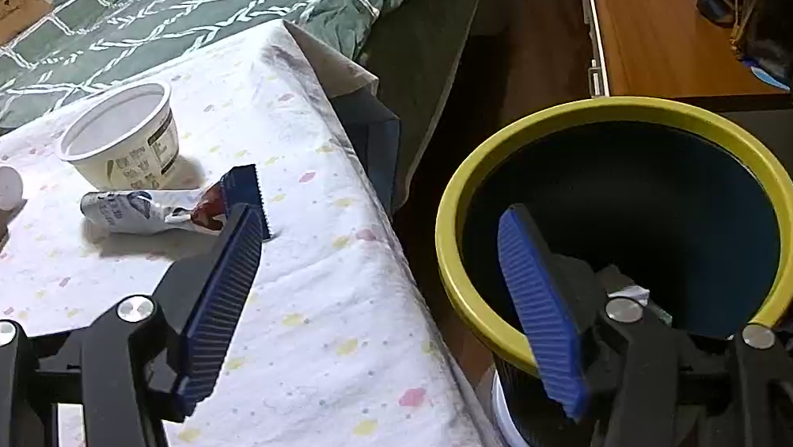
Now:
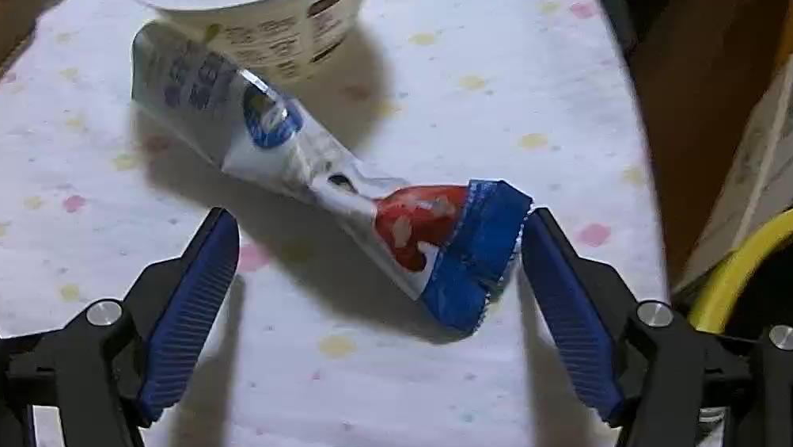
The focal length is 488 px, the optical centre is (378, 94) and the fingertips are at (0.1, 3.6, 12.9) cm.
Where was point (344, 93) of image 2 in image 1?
[185, 183]
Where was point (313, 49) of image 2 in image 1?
[159, 164]
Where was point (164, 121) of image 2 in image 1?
[103, 223]
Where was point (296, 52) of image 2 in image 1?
[151, 167]
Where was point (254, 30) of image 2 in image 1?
[128, 157]
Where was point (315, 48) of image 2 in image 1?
[160, 164]
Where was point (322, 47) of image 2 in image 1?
[163, 163]
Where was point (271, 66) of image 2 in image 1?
[142, 178]
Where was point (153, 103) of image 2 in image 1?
[95, 216]
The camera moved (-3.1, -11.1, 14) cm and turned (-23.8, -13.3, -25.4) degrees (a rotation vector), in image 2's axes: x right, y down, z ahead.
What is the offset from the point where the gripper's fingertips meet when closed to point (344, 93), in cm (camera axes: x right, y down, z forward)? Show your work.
Match in image 1: (185, 183)
Lens distortion: small
Without the rotation = (185, 183) rotated by (23.8, 13.3, 25.4) degrees = (326, -82)
Parallax in y = -82 − 93 = -175 px
Pixels from centre = -82 − 94 = -176 px
Depth = (focal length × move down − pixels from centre × move ahead) / parallax = (488 × (-11.1) − (-176) × 14) / (-175) = (-5416.8 − (-2464)) / (-175) = -2952.8 / (-175) = 16.9 cm
Right of the camera = (x − centre x) × depth / focal length = (344 − 378) × 16.9 / 488 = -1.2 cm
Down from the camera = (y − centre y) × depth / focal length = (93 − 94) × 16.9 / 488 = 0.0 cm
From the fingertips = (right, down, depth) − fingertips = (-1.2, 0.0, 16.9) − (0.1, 3.6, 12.9) = (-1.3, -3.6, 4.0) cm
If I closed now, would that point be between the fingertips? no
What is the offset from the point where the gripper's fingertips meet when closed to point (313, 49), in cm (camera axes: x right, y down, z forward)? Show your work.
Match in image 1: (159, 164)
Lens distortion: large, but it has little effect on this depth
Without the rotation = (159, 164) rotated by (23.8, 13.3, 25.4) degrees = (309, -111)
Parallax in y = -111 − 49 = -160 px
Pixels from centre = -111 − 94 = -205 px
Depth = (focal length × move down − pixels from centre × move ahead) / parallax = (488 × (-11.1) − (-205) × 14) / (-160) = (-5416.8 − (-2870)) / (-160) = -2546.8 / (-160) = 15.9 cm
Right of the camera = (x − centre x) × depth / focal length = (313 − 378) × 15.9 / 488 = -2.1 cm
Down from the camera = (y − centre y) × depth / focal length = (49 − 94) × 15.9 / 488 = -1.5 cm
From the fingertips = (right, down, depth) − fingertips = (-2.1, -1.5, 15.9) − (0.1, 3.6, 12.9) = (-2.2, -5.1, 3.0) cm
If I closed now, would that point be between the fingertips? no
